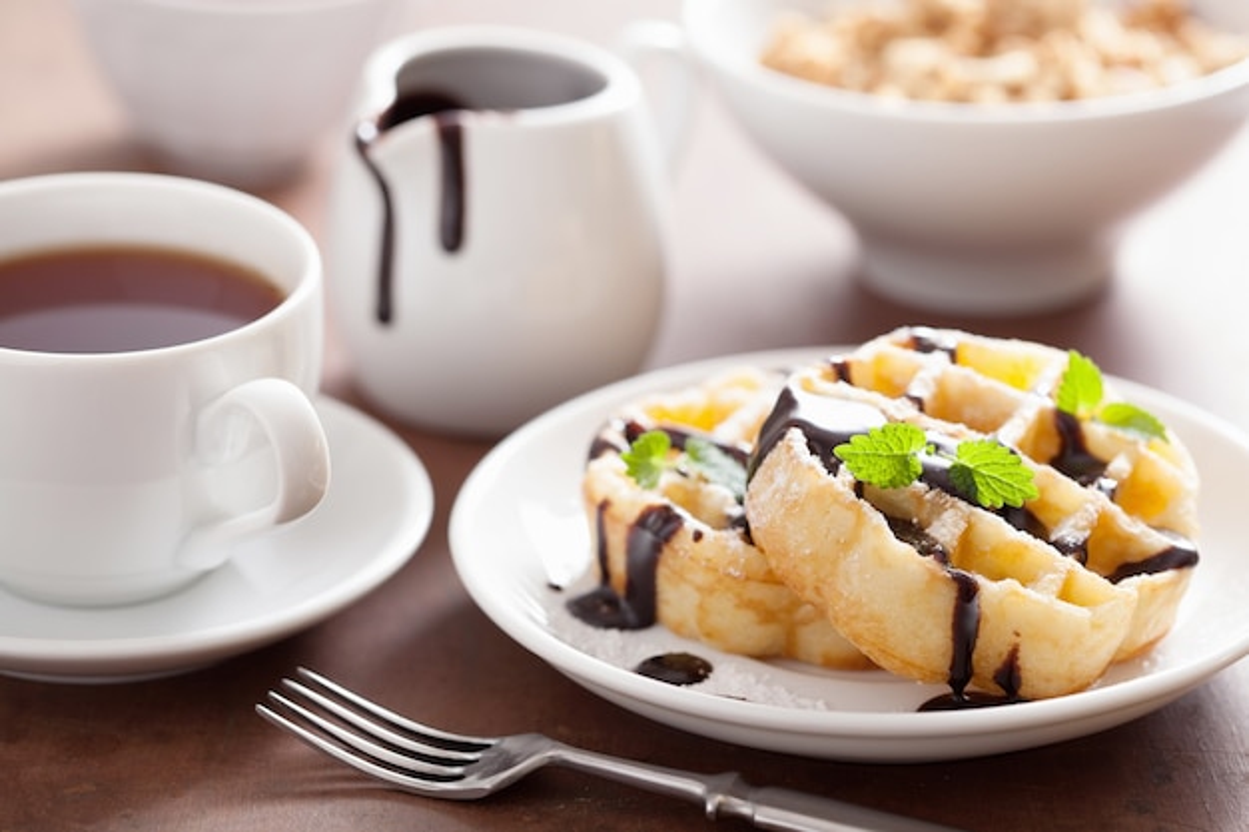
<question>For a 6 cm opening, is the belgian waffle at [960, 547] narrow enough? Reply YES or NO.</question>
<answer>NO</answer>
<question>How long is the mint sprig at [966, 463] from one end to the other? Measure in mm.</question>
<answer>I'd say 43 mm.</answer>
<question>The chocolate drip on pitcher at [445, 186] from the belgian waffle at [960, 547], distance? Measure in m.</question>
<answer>roughly 0.199 m</answer>
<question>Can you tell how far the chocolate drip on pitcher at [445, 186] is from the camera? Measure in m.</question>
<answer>0.754 m.</answer>
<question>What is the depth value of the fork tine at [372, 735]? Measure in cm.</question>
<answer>Approximately 63.1 cm.</answer>
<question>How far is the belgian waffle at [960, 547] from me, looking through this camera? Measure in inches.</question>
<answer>24.4 in.</answer>
